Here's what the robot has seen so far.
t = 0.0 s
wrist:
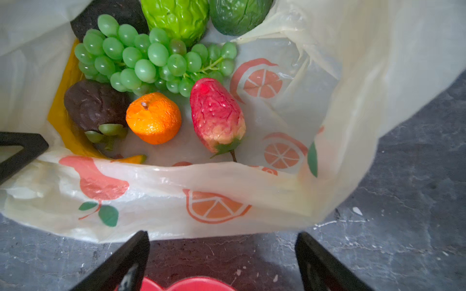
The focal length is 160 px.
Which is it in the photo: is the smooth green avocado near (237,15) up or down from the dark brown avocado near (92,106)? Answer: up
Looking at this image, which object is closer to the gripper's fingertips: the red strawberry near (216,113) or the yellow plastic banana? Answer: the red strawberry
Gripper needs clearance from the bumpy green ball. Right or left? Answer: right
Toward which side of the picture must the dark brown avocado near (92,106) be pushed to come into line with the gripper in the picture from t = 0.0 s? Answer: right
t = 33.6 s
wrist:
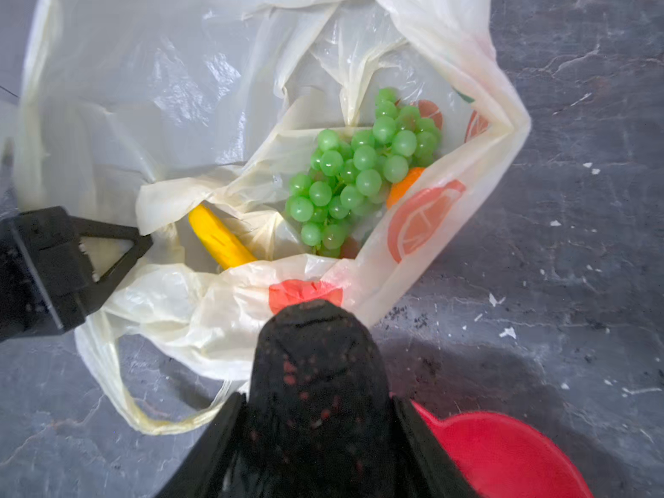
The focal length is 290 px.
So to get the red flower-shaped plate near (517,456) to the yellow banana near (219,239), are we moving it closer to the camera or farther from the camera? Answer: farther
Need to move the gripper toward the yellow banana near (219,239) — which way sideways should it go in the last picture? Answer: left
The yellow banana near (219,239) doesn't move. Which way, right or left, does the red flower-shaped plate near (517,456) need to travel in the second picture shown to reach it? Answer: left
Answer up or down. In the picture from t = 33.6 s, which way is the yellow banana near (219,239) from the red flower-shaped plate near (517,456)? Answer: up
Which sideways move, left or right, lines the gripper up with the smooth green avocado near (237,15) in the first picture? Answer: right
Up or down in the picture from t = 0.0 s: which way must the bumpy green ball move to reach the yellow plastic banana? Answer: down
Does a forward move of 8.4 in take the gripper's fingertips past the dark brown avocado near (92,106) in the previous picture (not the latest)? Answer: yes
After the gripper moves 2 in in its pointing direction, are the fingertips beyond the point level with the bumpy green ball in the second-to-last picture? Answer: no
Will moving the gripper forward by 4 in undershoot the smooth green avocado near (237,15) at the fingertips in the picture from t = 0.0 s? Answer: yes
